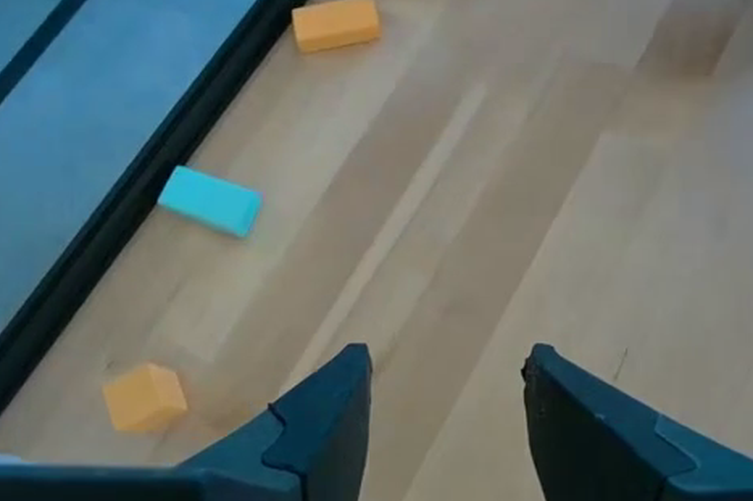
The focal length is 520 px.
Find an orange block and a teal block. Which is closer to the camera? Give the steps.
Orange block: pixel (336, 21), depth ≈ 37.8 cm
Teal block: pixel (210, 200), depth ≈ 34.3 cm
Compare the depths: 34.3 < 37.8
Closer: teal block
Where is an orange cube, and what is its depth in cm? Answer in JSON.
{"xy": [144, 397], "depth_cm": 29.1}
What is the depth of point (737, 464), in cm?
6.0
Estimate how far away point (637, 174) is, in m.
0.340
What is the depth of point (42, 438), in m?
0.318
